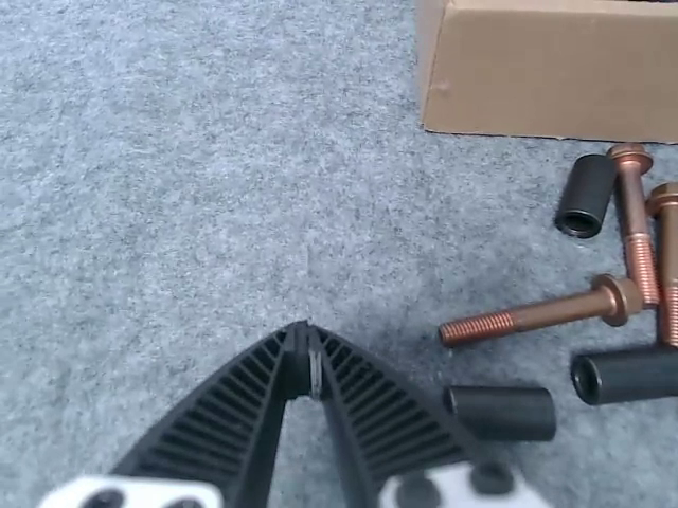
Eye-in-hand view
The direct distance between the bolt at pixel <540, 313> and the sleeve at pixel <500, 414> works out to 4.5 centimetres.
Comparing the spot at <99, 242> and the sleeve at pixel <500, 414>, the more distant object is the spot at <99, 242>.
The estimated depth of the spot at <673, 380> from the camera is 16.2 centimetres.
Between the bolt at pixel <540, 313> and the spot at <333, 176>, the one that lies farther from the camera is the spot at <333, 176>.
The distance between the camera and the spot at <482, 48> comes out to 19.5 centimetres.
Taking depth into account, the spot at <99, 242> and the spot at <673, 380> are 22.7 centimetres apart.
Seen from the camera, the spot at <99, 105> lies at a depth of 25.1 centimetres.
